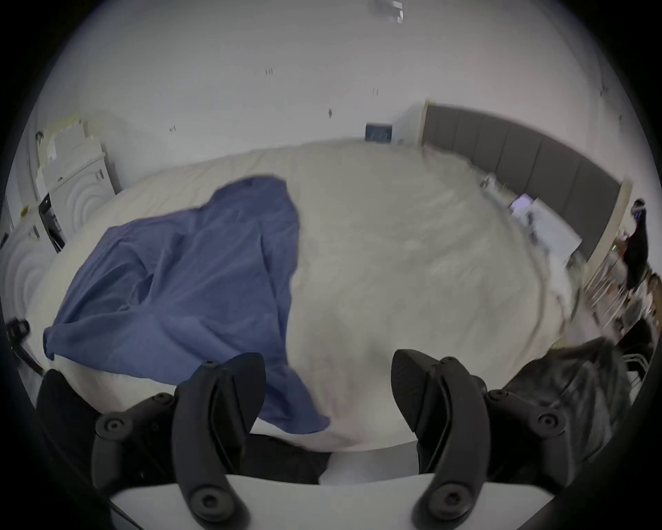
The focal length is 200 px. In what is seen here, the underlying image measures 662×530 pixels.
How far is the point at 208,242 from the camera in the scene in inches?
11.20

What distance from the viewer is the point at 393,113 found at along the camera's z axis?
37.72 inches

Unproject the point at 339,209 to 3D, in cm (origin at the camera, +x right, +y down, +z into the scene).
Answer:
(1.7, -11.3, 38.5)

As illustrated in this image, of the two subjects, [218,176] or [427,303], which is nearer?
[427,303]

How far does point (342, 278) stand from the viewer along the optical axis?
25.8 cm

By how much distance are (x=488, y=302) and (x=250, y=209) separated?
439 millimetres

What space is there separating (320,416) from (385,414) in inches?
2.31

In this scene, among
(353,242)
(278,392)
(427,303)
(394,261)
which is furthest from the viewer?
(353,242)

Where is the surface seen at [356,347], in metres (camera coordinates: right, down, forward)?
(0.026, 0.085, 0.192)

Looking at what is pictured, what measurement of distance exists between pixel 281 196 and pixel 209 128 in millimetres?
1003

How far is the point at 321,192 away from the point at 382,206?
5.71 inches

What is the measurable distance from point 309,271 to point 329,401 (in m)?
0.16

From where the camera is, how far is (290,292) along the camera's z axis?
0.24m

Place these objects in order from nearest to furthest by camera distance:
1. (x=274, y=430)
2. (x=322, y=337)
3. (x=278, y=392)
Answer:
(x=274, y=430), (x=278, y=392), (x=322, y=337)

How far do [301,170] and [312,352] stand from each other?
1.779 feet

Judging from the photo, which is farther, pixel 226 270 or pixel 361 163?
pixel 361 163

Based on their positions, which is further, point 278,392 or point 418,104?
point 418,104

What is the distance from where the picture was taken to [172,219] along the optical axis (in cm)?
33.7

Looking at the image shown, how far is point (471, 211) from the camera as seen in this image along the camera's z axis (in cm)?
41.8

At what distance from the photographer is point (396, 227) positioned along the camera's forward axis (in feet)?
1.14

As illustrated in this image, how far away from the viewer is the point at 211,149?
35.94 inches

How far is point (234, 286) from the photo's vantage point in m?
0.23

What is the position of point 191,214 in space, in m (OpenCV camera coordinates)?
(-0.301, -0.109, 0.345)
